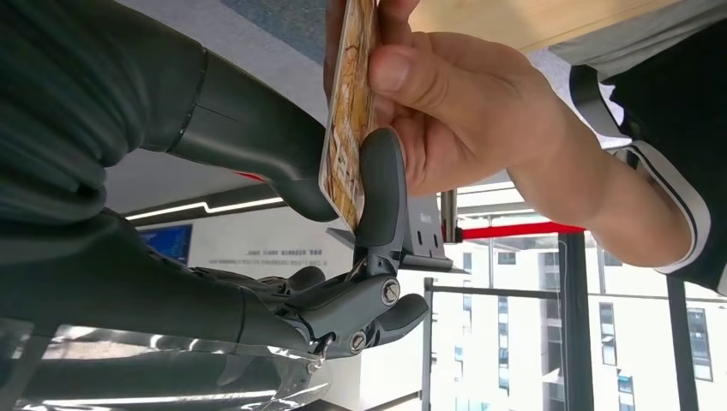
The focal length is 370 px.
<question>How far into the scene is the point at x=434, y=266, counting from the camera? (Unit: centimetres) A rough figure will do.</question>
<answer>128 centimetres, roughly.</answer>
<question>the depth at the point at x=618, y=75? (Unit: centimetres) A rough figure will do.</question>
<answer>Its depth is about 76 centimetres.</answer>
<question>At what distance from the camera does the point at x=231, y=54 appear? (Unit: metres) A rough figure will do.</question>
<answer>I'd say 1.94 metres.</answer>
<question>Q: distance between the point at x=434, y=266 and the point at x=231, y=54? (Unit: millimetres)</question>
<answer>roughly 1538 millimetres</answer>
